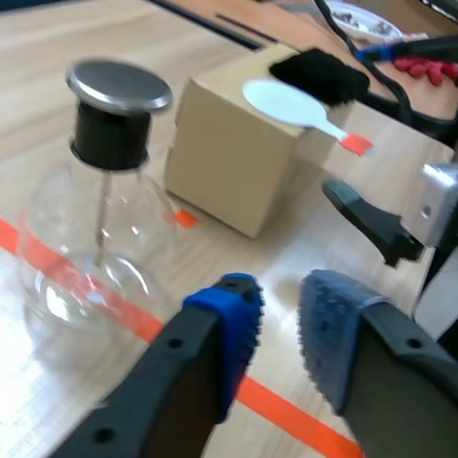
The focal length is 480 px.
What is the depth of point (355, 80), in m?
0.431
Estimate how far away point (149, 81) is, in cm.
23.2
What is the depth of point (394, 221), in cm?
36.3
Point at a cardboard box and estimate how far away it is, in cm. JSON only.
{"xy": [232, 161], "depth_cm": 37.9}
